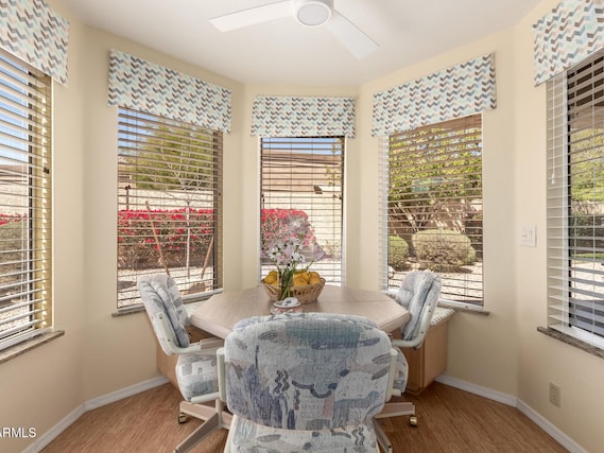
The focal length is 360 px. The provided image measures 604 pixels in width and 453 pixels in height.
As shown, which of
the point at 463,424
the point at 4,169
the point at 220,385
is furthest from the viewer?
the point at 463,424

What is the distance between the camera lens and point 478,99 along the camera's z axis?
2.43m

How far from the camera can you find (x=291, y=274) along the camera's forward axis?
2.05 meters

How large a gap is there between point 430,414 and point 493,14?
2.46m

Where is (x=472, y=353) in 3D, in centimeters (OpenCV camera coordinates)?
(120, 89, 251)

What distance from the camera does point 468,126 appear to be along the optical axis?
256 centimetres

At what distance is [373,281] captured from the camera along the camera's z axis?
3095mm

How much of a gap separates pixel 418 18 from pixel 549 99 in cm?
89

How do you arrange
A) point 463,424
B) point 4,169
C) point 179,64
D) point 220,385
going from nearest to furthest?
1. point 220,385
2. point 4,169
3. point 463,424
4. point 179,64

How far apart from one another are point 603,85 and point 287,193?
220 cm

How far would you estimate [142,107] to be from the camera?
247 cm

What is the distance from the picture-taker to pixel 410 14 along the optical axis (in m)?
2.11

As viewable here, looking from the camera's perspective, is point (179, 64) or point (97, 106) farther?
point (179, 64)

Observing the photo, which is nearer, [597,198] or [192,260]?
[597,198]

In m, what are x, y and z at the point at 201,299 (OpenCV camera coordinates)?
(-0.81, 0.59, 2.88)

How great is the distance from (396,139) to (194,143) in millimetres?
1647

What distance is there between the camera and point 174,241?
2752 mm

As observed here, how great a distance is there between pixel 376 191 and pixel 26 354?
101 inches

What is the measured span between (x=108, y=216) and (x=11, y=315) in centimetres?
77

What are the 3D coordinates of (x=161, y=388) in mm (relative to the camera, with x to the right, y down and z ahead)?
(-1004, 1163, 2558)

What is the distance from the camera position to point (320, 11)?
1697 millimetres

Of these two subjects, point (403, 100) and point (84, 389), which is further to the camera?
point (403, 100)

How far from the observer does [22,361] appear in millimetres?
1776
